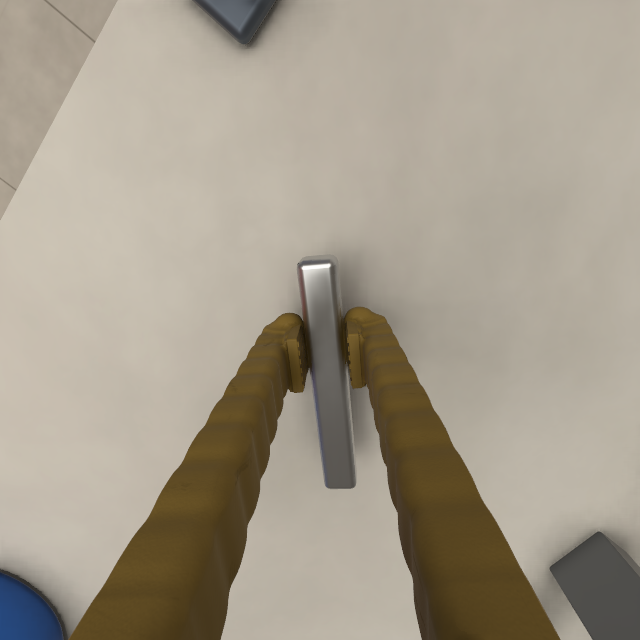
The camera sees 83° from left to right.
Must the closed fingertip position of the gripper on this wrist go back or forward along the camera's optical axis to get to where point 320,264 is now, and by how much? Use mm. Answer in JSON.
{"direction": "back", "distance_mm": 28}

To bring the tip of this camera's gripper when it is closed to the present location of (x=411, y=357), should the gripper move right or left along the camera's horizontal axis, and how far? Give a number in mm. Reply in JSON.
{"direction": "right", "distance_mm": 69}

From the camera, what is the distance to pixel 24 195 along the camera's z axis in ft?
0.86

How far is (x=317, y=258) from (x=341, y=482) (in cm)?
16.1

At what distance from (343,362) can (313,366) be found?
19mm

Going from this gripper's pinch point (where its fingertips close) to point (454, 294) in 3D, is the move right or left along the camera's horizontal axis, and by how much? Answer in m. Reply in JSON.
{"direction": "right", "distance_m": 0.098}

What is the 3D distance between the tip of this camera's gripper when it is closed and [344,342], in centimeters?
1.3

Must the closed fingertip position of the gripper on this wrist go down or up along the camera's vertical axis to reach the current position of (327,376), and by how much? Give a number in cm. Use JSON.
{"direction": "down", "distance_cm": 2.1}

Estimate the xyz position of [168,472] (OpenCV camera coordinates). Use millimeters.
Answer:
(-137, 137, 327)

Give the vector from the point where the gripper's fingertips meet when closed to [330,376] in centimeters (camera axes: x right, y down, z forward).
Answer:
(0.3, 2.1, -0.4)

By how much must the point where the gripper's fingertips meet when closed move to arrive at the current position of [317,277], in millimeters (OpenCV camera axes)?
(-5, -39, -26)

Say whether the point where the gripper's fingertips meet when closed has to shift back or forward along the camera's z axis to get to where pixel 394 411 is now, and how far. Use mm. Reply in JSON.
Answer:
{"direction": "back", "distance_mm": 112}

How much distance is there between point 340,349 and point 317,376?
0.079ft

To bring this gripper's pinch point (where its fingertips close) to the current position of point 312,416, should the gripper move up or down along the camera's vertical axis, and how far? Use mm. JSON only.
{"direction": "down", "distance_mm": 67}

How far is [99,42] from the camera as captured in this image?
0.23 m

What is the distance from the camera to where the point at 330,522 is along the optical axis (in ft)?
1.11

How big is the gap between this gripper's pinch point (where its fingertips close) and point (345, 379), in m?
0.03

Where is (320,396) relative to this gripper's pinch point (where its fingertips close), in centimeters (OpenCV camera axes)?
(-0.4, 3.5, 0.2)

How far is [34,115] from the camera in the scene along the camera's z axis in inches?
37.89

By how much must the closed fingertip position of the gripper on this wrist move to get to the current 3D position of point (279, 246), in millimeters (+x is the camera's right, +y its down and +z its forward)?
(-34, -69, 35)
